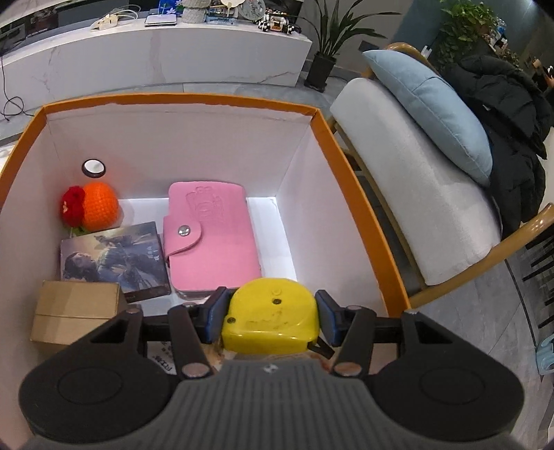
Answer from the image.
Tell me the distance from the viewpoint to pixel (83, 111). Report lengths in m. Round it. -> approx. 0.12 metres
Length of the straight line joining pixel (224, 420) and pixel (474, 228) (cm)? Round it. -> approx. 49 centimetres
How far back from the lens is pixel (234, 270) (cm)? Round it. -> approx. 18 centimetres
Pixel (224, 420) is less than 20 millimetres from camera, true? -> no
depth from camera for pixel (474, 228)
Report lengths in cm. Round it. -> approx. 36 centimetres
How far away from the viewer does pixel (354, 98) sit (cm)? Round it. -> approx. 58 centimetres
